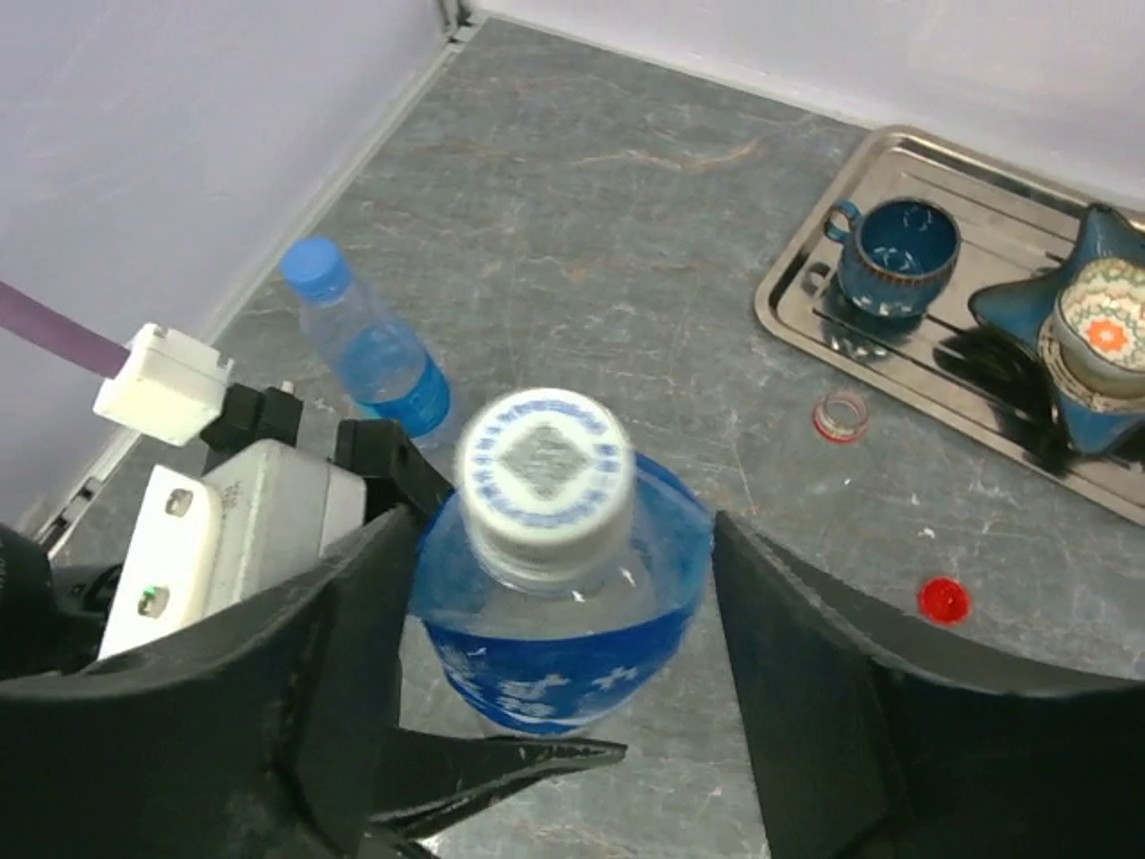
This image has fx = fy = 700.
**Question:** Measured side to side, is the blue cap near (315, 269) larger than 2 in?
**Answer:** No

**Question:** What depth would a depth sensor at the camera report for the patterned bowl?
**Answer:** Close to 20.0 in.

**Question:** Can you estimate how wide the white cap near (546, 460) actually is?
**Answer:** My estimate is 1.1 in.

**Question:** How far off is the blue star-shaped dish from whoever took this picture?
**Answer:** Looks like 20.6 in.

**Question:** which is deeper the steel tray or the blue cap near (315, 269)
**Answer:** I think the steel tray.

